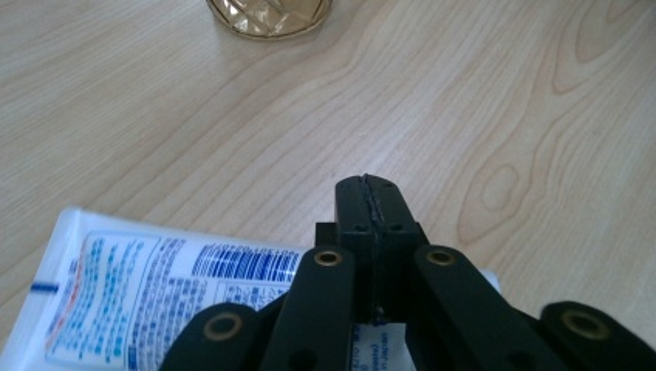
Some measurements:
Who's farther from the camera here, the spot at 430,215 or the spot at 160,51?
The spot at 160,51.
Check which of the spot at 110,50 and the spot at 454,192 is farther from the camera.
The spot at 110,50.
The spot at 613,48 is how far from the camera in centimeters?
Around 18.1 centimetres.
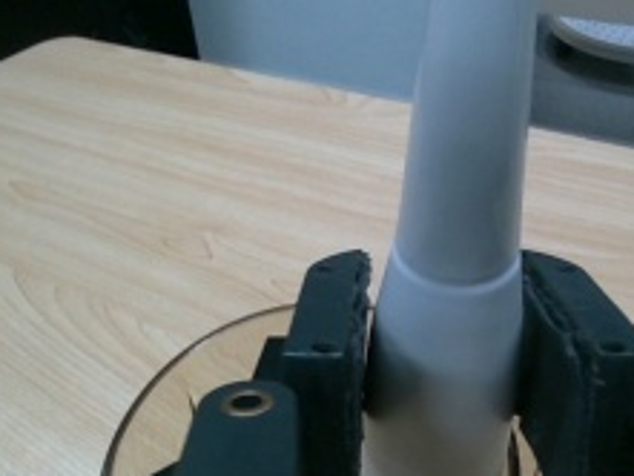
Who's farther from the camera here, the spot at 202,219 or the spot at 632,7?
The spot at 632,7.
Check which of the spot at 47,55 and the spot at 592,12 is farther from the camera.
The spot at 592,12.
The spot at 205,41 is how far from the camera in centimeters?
Around 166.1 centimetres.
